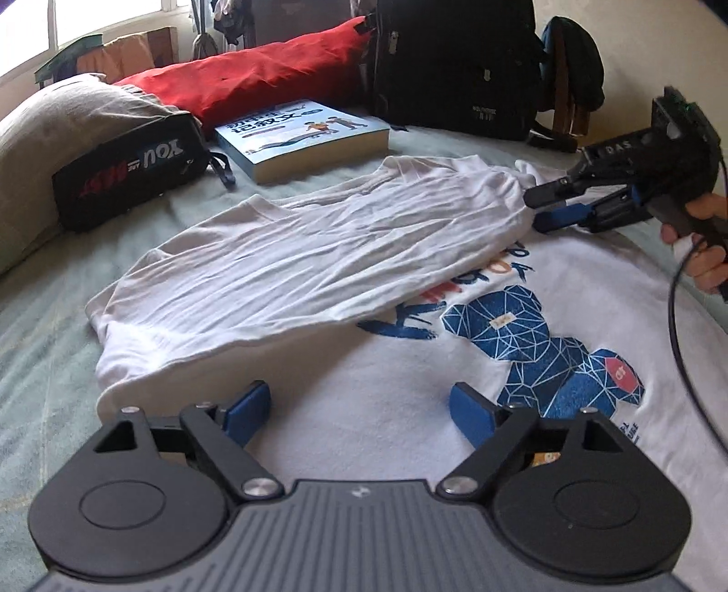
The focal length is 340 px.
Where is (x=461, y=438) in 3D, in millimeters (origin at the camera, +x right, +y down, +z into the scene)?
(44, 58, 137)

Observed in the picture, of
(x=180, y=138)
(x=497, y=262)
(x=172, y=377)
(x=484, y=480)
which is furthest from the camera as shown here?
(x=180, y=138)

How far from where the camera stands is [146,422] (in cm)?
8.3

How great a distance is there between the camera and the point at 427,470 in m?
0.13

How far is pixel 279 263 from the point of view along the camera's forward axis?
22.7 cm

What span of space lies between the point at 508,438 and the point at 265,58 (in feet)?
2.67

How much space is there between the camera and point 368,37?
1.637 ft

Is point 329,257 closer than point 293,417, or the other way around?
point 293,417

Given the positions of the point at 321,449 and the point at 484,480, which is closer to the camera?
the point at 484,480

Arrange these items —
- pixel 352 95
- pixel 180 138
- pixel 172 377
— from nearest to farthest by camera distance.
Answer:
pixel 172 377 → pixel 180 138 → pixel 352 95

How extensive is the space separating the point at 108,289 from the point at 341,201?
217mm

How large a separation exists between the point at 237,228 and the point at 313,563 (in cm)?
26.7

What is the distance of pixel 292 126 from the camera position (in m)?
0.43

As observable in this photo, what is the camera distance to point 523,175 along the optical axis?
34.6 centimetres

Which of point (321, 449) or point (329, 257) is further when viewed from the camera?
point (329, 257)

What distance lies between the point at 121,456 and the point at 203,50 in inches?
76.37

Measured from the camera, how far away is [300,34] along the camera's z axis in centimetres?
127.4

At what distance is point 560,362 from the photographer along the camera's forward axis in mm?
164

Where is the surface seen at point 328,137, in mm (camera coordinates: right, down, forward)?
(-40, -210, 381)

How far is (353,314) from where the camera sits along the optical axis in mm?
187

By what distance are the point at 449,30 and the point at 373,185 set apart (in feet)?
1.31

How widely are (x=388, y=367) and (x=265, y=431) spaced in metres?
0.07

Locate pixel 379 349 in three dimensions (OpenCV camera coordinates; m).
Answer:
(0.010, 0.021, 0.172)
